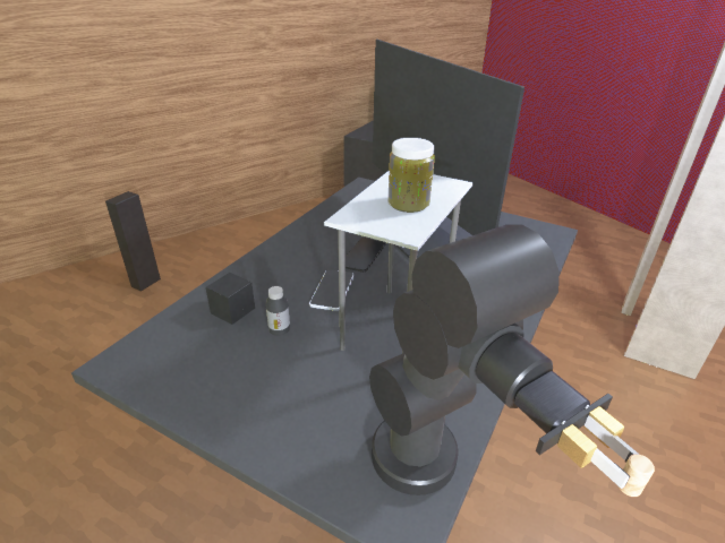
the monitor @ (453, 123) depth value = 1.159 m
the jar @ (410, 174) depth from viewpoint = 0.845 m
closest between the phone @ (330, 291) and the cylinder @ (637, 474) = the cylinder
